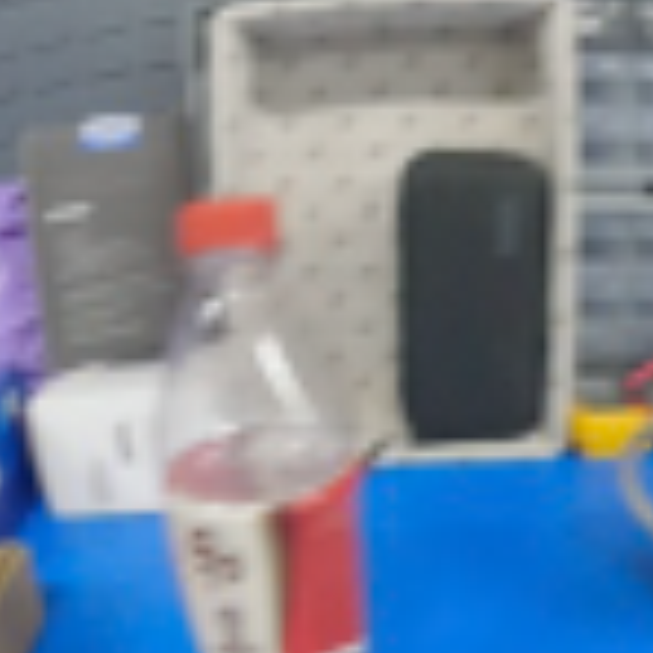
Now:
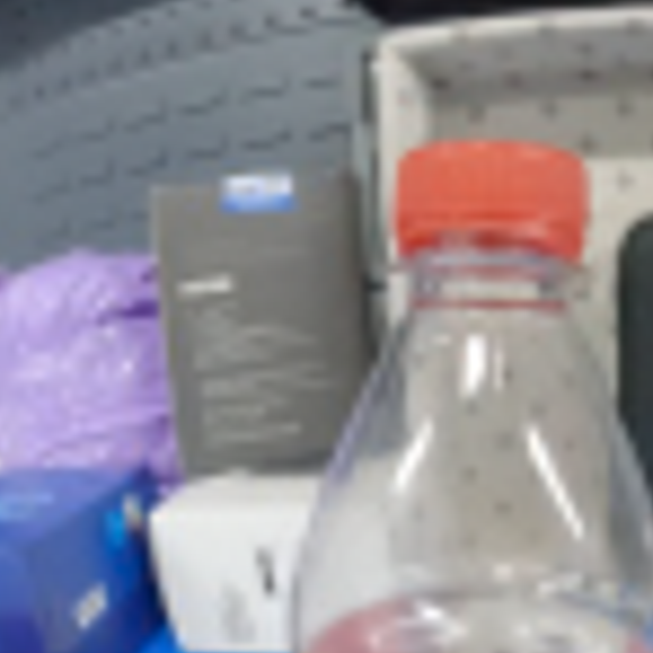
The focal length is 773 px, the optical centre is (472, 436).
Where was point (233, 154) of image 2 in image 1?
[82, 86]
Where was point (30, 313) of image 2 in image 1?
out of view
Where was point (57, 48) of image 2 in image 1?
out of view
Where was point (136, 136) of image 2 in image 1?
out of view
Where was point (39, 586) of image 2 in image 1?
out of view
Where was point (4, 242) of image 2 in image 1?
out of view
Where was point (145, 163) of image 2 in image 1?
out of view
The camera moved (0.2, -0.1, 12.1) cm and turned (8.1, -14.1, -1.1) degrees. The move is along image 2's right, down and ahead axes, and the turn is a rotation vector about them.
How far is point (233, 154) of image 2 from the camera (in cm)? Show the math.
In image 1: (82, 86)
Lens distortion: too large to triangulate
Depth ≈ 68.5 cm
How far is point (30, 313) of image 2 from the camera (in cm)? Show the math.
In image 1: out of view, so can't triangulate
Depth ≈ 49.0 cm
